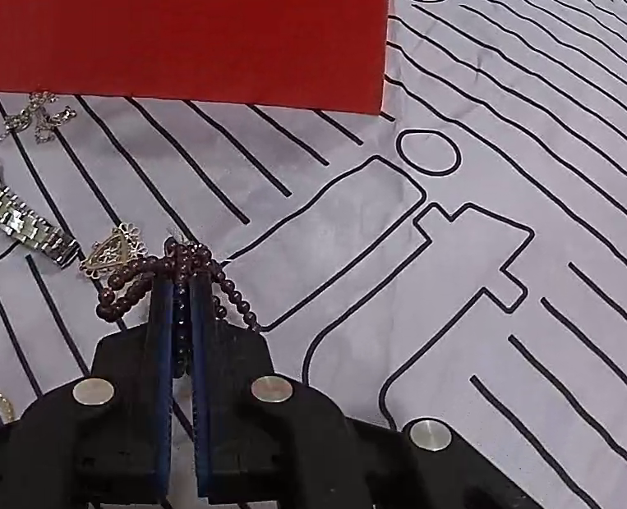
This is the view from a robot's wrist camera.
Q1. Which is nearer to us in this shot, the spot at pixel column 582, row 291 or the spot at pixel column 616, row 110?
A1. spot at pixel column 582, row 291

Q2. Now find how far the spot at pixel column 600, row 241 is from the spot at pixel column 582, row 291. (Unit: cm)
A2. 2.3

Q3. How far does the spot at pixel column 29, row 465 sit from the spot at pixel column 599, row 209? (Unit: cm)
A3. 19.6

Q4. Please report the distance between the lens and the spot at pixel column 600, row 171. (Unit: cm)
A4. 18.6

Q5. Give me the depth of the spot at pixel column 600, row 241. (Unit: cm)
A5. 17.1

